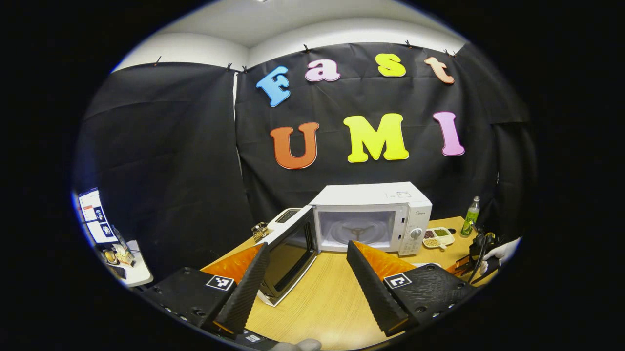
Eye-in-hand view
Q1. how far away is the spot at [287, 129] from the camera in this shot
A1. 86.9 centimeters.

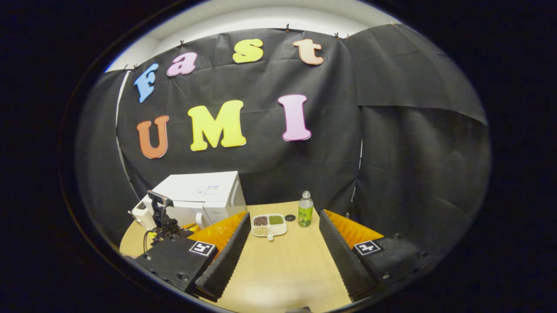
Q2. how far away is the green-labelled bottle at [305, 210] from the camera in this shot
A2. 52.6 centimeters.

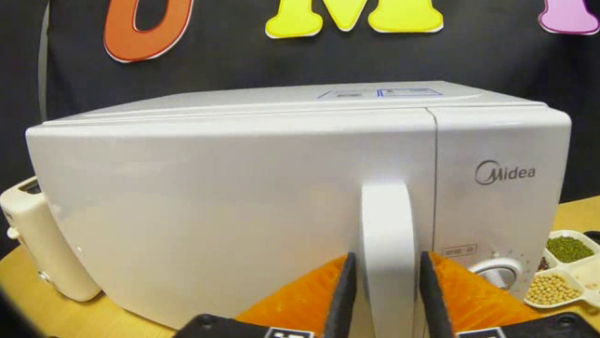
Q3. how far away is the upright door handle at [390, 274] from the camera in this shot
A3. 10.7 centimeters.

